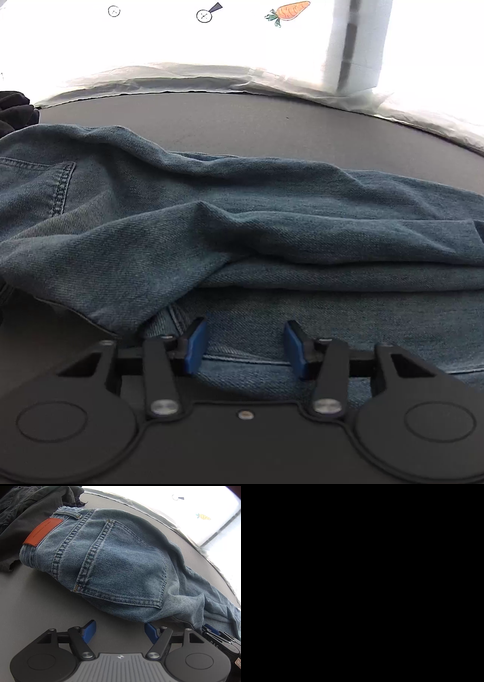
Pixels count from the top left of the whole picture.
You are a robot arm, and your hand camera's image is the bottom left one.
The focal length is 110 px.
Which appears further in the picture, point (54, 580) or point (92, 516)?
point (54, 580)

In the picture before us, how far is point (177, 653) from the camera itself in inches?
2.25

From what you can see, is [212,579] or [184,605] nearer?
[184,605]

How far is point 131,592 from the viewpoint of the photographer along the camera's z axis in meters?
0.145

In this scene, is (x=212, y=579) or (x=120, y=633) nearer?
(x=120, y=633)

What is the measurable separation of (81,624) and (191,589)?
0.854ft

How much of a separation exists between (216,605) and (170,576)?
0.635 feet

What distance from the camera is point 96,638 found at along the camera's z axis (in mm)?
155

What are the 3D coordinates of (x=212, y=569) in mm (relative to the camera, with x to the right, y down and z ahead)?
(467, -132, 412)

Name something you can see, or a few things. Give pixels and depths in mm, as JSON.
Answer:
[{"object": "grey table", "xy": [37, 603], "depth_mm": 142}]

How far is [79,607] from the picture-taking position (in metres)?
0.163

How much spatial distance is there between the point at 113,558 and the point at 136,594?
2.20 inches

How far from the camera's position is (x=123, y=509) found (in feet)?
1.077

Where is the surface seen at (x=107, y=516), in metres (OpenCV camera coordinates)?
(-0.022, -0.132, 0.153)

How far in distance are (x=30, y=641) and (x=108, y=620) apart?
13.1 cm

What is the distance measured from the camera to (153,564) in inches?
6.21

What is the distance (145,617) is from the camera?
0.144m

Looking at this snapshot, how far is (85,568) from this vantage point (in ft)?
0.390
